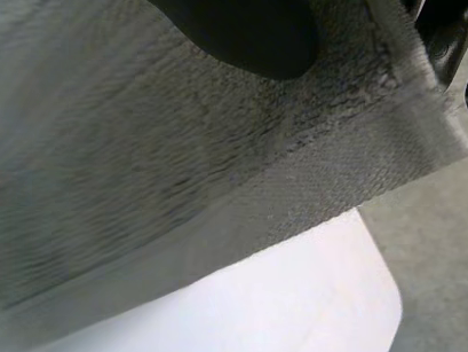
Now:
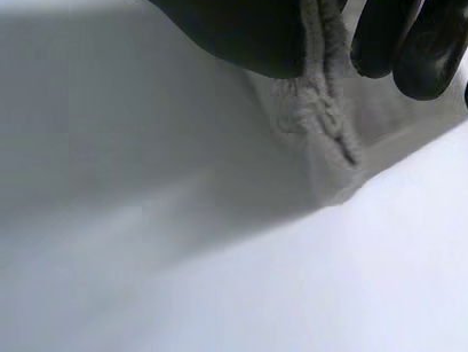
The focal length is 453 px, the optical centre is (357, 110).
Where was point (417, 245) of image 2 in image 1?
[208, 293]
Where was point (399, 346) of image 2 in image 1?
out of view
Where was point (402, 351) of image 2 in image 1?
out of view
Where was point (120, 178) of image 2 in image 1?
out of view
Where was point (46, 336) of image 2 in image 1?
out of view
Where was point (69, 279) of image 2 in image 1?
out of view
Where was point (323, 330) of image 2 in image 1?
out of view
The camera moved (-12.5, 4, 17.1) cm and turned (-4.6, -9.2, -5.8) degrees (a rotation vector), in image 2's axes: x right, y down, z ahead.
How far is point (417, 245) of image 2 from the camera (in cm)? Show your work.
Match in image 1: (208, 293)
Lens distortion: small
Without the rotation = (208, 293) rotated by (4.6, 9.2, 5.8) degrees = (273, 234)
Shift in x = 273 - 417 = -144 px
Pixels from centre = 273 - 357 = -84 px
Depth = (focal length * move right - pixels from centre * move ahead) / shift = (453 * (-12.5) - (-84) * 17.1) / (-144) = (-5662.5 - (-1436.4)) / (-144) = -4226.1 / (-144) = 29.3 cm
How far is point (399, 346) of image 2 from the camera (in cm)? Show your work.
Match in image 1: out of view, so can't triangulate
Estimated depth: about 24.6 cm
